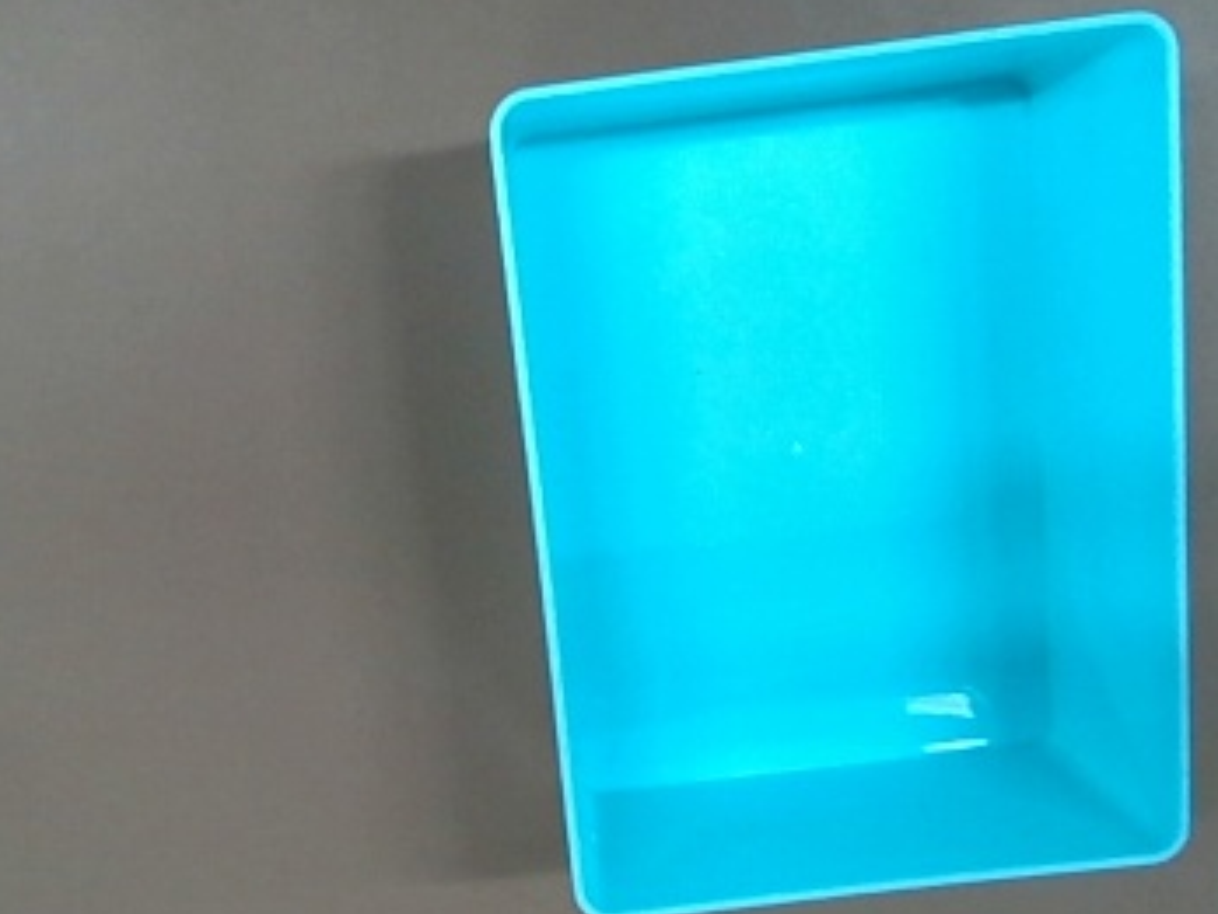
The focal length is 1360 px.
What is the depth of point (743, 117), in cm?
57.1
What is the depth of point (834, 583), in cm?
60.8
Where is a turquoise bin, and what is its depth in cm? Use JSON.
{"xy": [848, 337], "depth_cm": 58.7}
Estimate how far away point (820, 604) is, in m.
0.610
